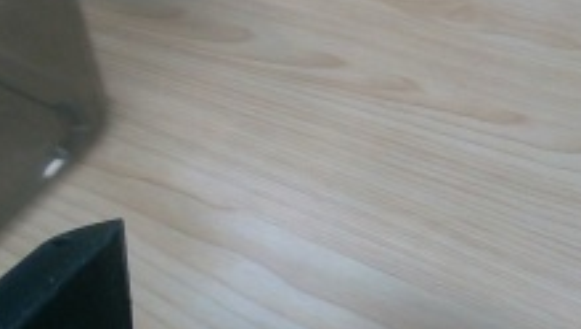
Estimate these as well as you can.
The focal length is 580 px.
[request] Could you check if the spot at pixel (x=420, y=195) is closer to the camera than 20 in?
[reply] Yep
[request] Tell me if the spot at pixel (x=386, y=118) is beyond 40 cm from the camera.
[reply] Nope
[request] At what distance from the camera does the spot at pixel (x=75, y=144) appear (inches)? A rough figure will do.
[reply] 10
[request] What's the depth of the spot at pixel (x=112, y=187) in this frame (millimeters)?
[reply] 234
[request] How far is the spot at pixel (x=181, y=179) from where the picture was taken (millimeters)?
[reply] 235
